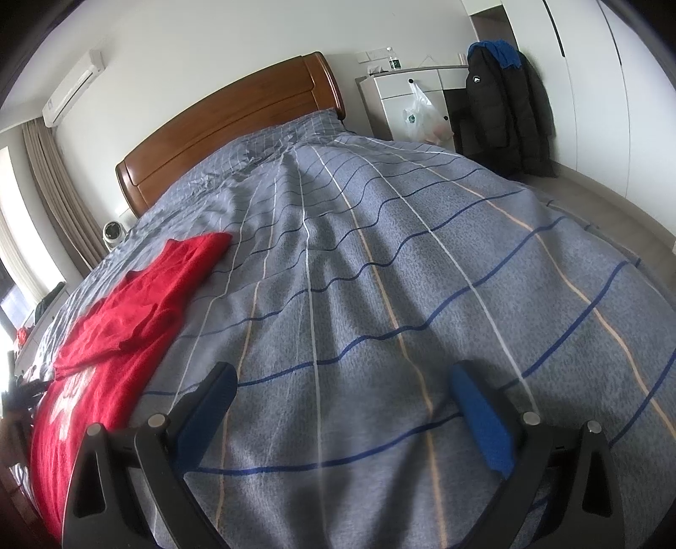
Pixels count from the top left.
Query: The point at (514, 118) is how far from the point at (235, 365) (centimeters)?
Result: Approx. 175.0 centimeters
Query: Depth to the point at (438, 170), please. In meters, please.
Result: Approx. 0.219 meters
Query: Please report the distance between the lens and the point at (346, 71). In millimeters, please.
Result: Approx. 1352 millimeters
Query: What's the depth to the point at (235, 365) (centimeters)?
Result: Approx. 14.2 centimeters
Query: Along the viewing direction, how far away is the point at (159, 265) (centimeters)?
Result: Approx. 30.9 centimeters
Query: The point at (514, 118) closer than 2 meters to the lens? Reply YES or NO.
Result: YES
